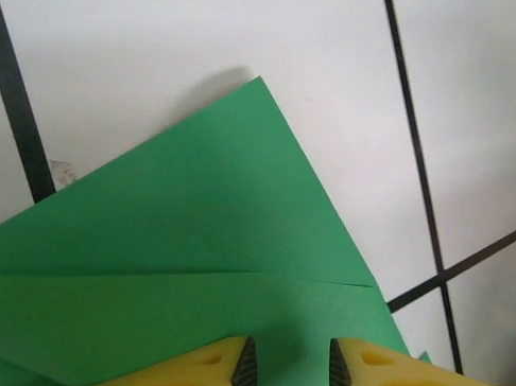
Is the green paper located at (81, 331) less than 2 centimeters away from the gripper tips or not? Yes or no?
no

